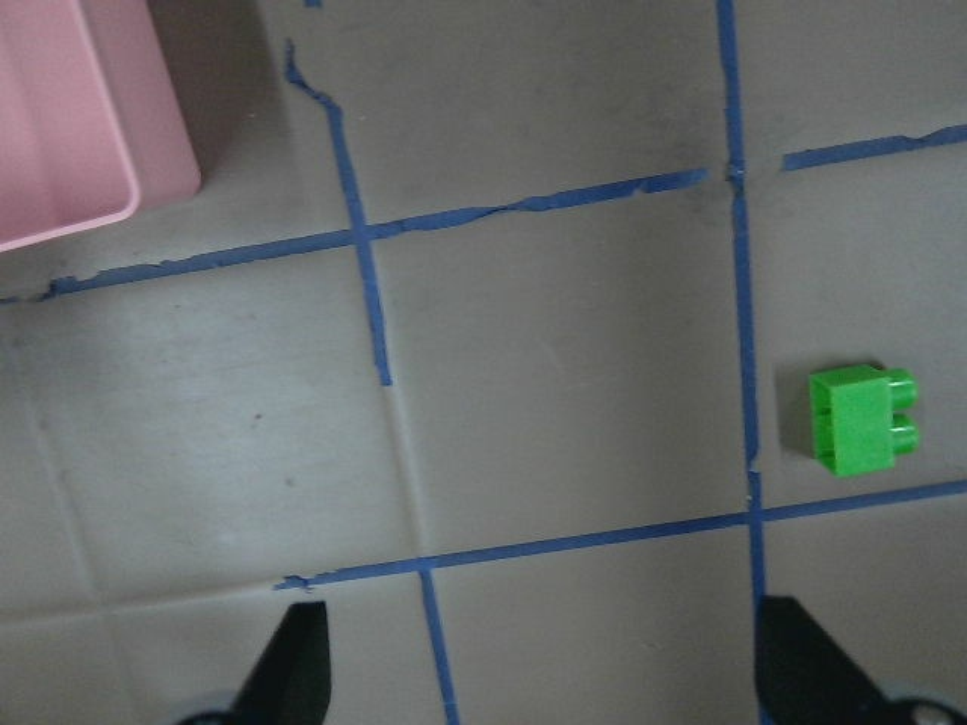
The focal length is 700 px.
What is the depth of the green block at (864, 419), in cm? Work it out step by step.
Real size ~ 6.8 cm
Opposite edges: (864, 366), (864, 472)
Size in the image = 472 - 366 = 106 px
Distance = focal length * real size / size in the image = 700 * 6.8 / 106 = 44.9 cm
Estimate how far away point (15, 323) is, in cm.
46.8
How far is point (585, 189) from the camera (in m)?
0.439
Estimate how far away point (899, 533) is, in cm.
49.8
